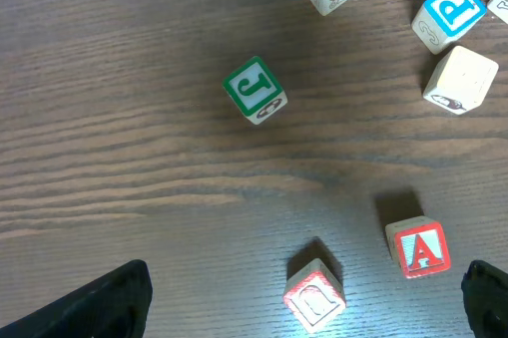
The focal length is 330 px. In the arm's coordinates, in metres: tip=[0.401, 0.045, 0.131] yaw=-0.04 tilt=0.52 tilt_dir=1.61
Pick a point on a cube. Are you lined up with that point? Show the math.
Cube: pixel (418, 251)
Going straight down, the gripper lands at: (310, 224)
Error right in the picture ≈ 0.068 m
Error up in the picture ≈ -0.012 m
Picture right, in the arm's axes = (cos(yaw), sin(yaw)) = (cos(-0.04), sin(-0.04)) = (0.999, -0.040)
Picture up, in the arm's axes = (-sin(yaw), cos(yaw)) = (0.040, 0.999)
Move = error right * picture right + error up * picture up = 0.068 * (0.999, -0.040) + (-0.012) * (0.040, 0.999) = (0.067, -0.015) m
Target = tip + move = (0.401, 0.045) + (0.067, -0.015) = (0.468, 0.030) m
Length of the move = sqrt(0.067^2 + (-0.015)^2) = 0.069 m
Lined up (within 0.02 m)? 0.069 >= 0.02, so no
